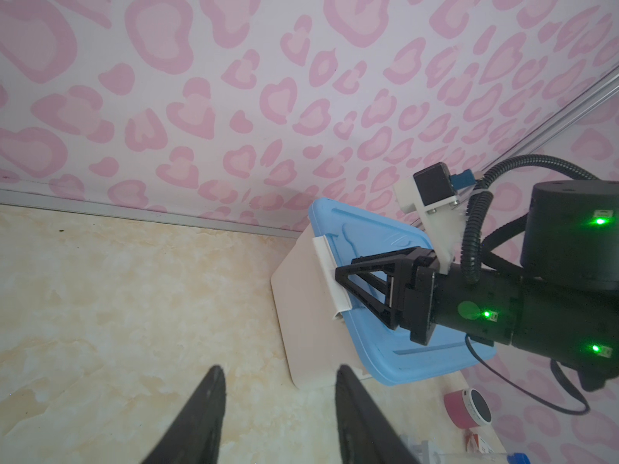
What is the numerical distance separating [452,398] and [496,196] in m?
0.489

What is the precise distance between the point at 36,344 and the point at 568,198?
0.462 m

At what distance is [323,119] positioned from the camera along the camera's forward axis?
16.92 inches

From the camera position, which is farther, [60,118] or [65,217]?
[65,217]

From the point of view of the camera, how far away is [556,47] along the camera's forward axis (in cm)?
50.9

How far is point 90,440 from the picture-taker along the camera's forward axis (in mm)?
223

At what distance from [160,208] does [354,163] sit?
382 mm

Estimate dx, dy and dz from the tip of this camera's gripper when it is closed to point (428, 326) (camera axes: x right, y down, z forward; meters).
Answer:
(0.114, 0.027, 0.147)

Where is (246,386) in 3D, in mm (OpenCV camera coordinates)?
(-88, 198, 348)

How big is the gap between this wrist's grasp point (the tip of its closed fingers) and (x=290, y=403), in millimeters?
336

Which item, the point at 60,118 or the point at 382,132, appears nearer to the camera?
the point at 60,118

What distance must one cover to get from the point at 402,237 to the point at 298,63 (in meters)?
0.334

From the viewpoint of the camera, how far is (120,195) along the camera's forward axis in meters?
0.378

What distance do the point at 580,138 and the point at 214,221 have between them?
2.700 ft

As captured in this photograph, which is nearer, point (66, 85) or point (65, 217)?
point (66, 85)

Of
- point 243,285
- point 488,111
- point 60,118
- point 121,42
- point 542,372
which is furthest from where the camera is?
point 542,372

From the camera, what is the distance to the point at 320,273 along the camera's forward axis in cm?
34.0

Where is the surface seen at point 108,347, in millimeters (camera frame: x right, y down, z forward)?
(-229, 124, 269)

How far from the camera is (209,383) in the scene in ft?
0.259

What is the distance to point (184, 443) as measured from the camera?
58mm

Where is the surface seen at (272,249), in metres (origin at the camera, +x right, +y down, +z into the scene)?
(-0.079, 0.034, 0.535)

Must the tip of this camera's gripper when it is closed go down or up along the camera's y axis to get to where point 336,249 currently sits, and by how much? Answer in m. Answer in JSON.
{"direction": "up", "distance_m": 0.029}

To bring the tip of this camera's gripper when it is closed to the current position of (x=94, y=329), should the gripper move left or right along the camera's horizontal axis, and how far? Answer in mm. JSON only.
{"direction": "left", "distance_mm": 235}

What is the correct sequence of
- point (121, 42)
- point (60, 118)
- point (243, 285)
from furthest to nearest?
point (243, 285), point (60, 118), point (121, 42)

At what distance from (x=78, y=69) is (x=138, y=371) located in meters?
0.318

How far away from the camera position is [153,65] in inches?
10.83

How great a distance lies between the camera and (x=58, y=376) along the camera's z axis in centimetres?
23.1
